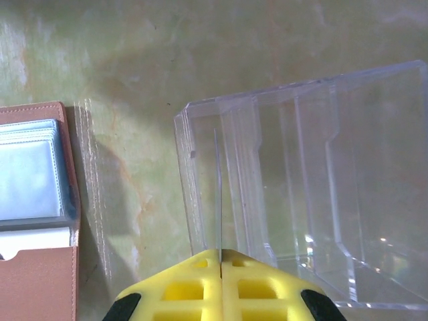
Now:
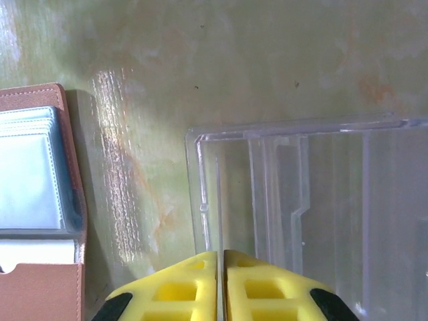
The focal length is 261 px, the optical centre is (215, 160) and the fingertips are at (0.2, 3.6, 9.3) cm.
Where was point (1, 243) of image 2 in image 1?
[2, 235]
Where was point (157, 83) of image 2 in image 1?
[139, 101]
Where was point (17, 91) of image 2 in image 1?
[24, 107]
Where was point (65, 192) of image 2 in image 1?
[64, 187]
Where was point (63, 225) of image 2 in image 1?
[63, 212]
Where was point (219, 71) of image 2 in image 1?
[184, 92]
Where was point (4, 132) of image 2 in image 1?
[10, 140]
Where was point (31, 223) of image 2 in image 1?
[32, 213]
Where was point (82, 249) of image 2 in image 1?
[76, 234]
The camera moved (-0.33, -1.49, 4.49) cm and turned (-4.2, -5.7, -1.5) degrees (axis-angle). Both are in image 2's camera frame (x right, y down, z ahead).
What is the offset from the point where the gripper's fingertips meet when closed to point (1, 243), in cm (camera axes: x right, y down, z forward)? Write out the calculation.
Match in image 1: (2, 235)
Lens distortion: small
Without the rotation = (2, 235) rotated by (4.2, 5.7, 1.5) degrees = (44, 205)
Parallax in x = 44 - 1 = 43 px
Pixels from centre = 44 - 215 = -171 px
Depth = (focal length × move right - pixels from centre × move ahead) / parallax = (261 × (-0.33) - (-171) × 4.49) / 43 = (-86.13 - (-767.79)) / 43 = 681.66 / 43 = 15.9 cm
Right of the camera ≈ -13.2 cm
Down from the camera ≈ 5.1 cm
Offset = (right, down, depth) - fingertips = (-13.2, 5.1, 15.9) - (0.2, 3.6, 9.3) = (-13.4, 1.5, 6.6) cm
Between the fingers? no
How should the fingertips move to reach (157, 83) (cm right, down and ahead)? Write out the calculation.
Match in image 1: (139, 101)
Lens distortion: small
Without the rotation = (139, 101) rotated by (4.2, 5.7, 1.5) degrees = (167, 81)
Parallax in x = 167 - 157 = 10 px
Pixels from centre = 167 - 215 = -48 px
Depth = (focal length × move right - pixels from centre × move ahead) / parallax = (261 × (-0.33) - (-48) × 4.49) / 10 = (-86.13 - (-215.52)) / 10 = 129.39 / 10 = 12.9 cm
Right of the camera = (x - centre x) × depth / focal length = (157 - 215) × 12.9 / 261 = -2.9 cm
Down from the camera = (y - centre y) × depth / focal length = (83 - 160) × 12.9 / 261 = -3.8 cm
Offset = (right, down, depth) - fingertips = (-2.9, -3.8, 12.9) - (0.2, 3.6, 9.3) = (-3.1, -7.4, 3.6) cm
Between the fingers? no
